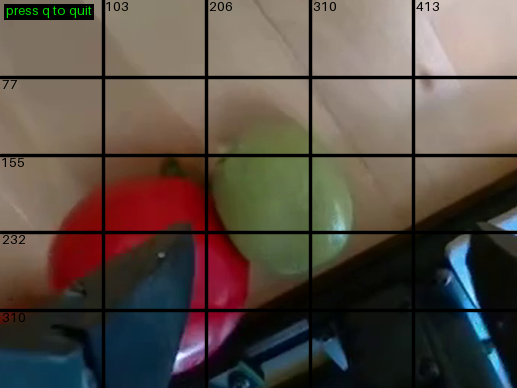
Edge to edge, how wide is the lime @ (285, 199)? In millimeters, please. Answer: 42
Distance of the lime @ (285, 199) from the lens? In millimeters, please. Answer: 150
